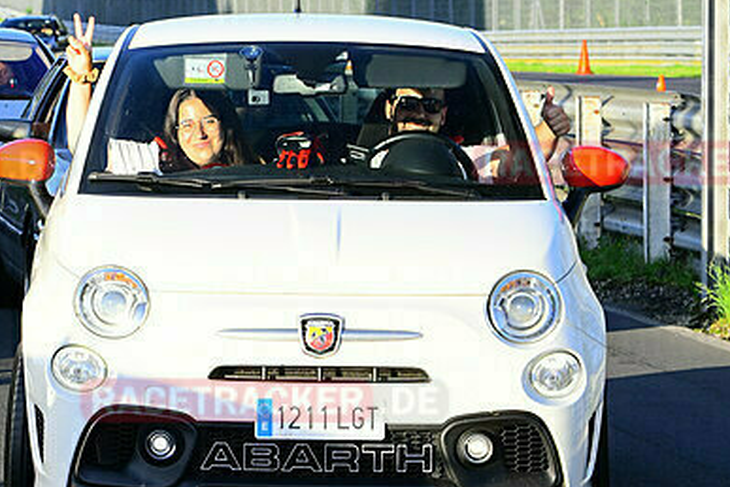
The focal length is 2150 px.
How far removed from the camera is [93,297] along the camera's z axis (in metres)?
6.28

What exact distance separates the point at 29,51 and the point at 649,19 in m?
30.6

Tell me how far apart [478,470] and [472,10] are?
161 feet

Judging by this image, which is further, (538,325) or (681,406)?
(681,406)

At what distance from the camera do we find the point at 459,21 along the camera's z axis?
55.3 meters

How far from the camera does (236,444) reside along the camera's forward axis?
20.1 feet

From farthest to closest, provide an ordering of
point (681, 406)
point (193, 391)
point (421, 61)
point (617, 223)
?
point (617, 223) > point (681, 406) > point (421, 61) > point (193, 391)

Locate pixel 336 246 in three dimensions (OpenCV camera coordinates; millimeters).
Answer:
(-85, 8, 6402)

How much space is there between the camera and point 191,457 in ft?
20.1

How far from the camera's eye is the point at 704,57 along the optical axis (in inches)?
509

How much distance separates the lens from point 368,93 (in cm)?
784

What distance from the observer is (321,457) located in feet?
20.2

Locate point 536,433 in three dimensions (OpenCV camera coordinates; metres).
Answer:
(0.50, 0.55, 6.29)

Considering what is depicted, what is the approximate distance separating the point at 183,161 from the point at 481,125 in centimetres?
105

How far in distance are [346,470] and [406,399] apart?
270 mm

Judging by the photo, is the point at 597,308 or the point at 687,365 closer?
the point at 597,308

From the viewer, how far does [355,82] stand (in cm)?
764

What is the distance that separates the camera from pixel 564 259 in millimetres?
6559

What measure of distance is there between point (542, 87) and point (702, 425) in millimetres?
8088

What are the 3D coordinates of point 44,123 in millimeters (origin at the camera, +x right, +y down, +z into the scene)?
(-1805, -674, 12008)

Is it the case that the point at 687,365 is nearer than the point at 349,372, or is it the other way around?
the point at 349,372

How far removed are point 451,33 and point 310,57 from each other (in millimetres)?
634

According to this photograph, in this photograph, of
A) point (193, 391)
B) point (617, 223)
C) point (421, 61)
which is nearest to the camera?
point (193, 391)
